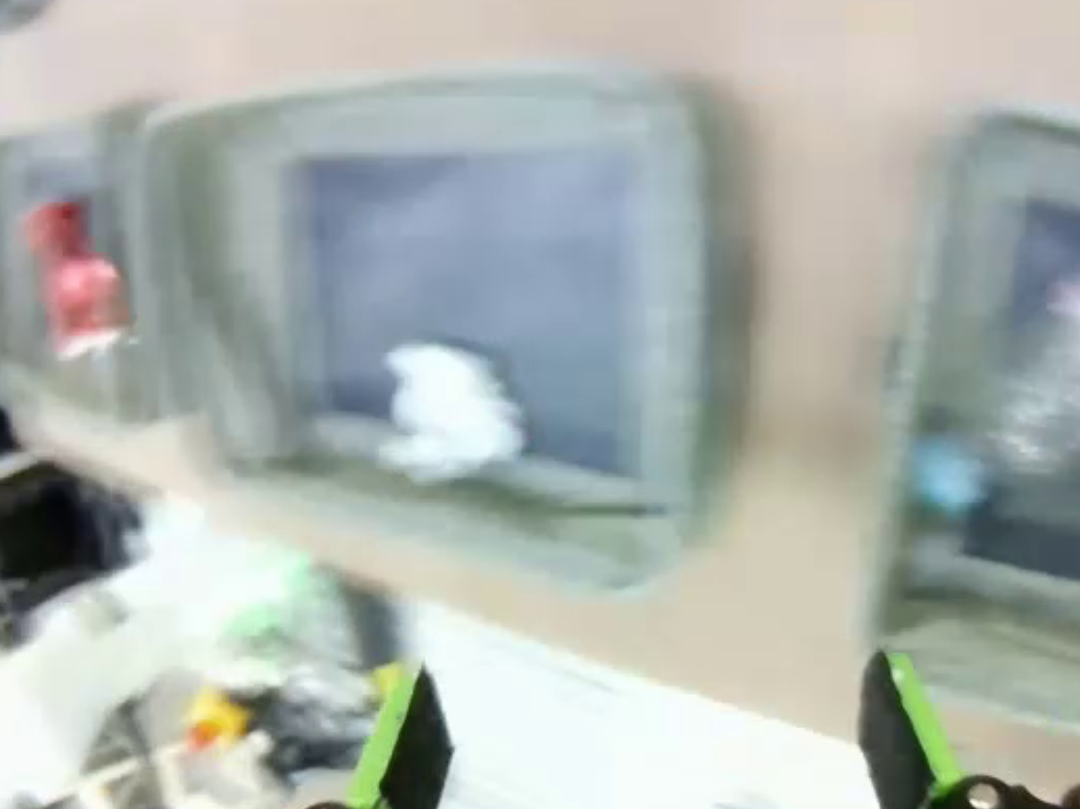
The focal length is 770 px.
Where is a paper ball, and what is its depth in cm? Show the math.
Location: (449, 407)
Opposite edges: (452, 345), (452, 480)
Size in the image = 480 - 345 = 135 px
Physical size ~ 7.0 cm
Distance = focal length * physical size / size in the image = 770 * 7.0 / 135 = 39.9 cm
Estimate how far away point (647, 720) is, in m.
0.64
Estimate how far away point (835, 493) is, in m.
0.35
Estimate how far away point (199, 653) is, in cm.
70.9
